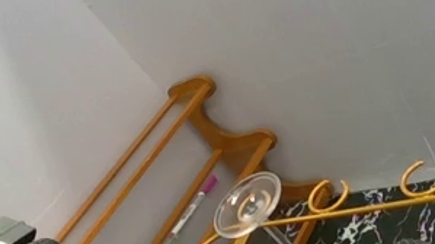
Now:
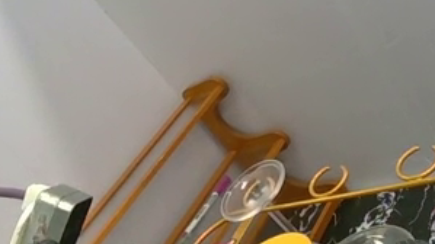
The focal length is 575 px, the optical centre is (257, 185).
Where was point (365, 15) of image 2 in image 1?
[357, 15]
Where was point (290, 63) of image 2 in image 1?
[278, 62]
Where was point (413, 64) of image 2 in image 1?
[404, 65]
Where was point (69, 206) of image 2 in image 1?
moved
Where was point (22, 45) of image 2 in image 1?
[2, 42]
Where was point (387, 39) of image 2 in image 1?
[378, 40]
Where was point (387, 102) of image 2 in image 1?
[377, 102]
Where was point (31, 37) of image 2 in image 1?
[11, 33]
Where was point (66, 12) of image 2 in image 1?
[47, 7]
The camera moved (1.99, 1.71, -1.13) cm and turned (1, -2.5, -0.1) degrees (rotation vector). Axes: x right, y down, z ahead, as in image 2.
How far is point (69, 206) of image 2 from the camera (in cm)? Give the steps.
In image 1: it moved, so can't triangulate
Depth by eye ≈ 35.0 cm
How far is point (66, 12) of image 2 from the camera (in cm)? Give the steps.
In image 1: (47, 7)
Lens distortion: small
Corrected for the turn = (47, 7) rotated by (-1, 2.5, 0.1) degrees = (76, 20)
Parallax in x = 76 - 66 = 10 px
Pixels from centre = 76 - 257 = -181 px
Depth = (focal length × move right - pixels from centre × move ahead) / parallax = (575 × 1.99 - (-181) × (-1.13)) / 10 = (1144.25 - 204.53) / 10 = 939.72 / 10 = 94.0 cm
